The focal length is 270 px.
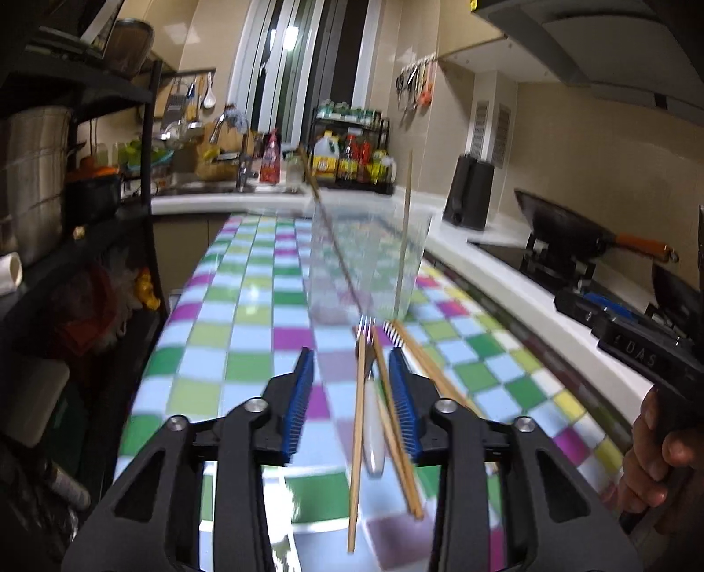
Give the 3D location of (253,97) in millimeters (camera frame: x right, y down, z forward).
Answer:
(-557, -1057, 1166)

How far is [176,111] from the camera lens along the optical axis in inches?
37.37

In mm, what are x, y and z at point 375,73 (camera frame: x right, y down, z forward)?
(132, -1208, 1188)

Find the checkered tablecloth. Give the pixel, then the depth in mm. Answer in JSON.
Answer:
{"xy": [211, 343], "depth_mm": 271}

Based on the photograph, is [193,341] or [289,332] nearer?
[193,341]

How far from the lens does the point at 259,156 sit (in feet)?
3.99

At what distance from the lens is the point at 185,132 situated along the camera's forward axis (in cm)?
98.7

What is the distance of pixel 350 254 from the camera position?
32.5 cm

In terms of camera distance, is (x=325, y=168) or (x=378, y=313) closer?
(x=378, y=313)

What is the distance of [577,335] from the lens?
0.28m

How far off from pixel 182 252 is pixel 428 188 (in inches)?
39.97

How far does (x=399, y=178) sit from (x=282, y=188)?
564 millimetres

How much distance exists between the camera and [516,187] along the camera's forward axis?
0.96m

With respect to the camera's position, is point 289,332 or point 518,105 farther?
point 518,105

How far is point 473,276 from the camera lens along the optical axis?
0.50 m

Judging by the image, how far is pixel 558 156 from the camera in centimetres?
71.6

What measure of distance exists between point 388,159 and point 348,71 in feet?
2.18

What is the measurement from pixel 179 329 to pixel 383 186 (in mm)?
1175

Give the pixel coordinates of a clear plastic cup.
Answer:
(365,260)

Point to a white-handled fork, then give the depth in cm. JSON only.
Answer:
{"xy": [373, 423], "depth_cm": 20.7}
